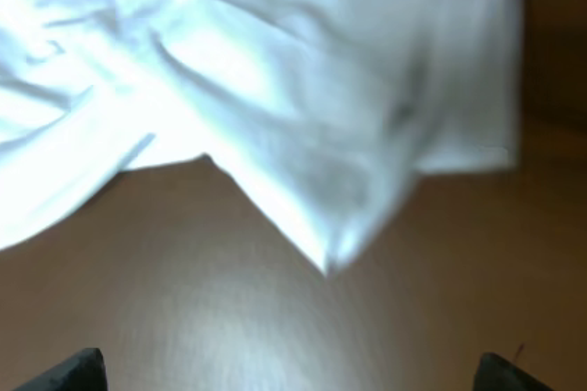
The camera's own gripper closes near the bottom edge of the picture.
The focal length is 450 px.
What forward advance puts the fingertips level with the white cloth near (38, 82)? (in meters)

0.155 m forward.

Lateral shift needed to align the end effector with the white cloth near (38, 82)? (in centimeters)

About 12.4 cm left.

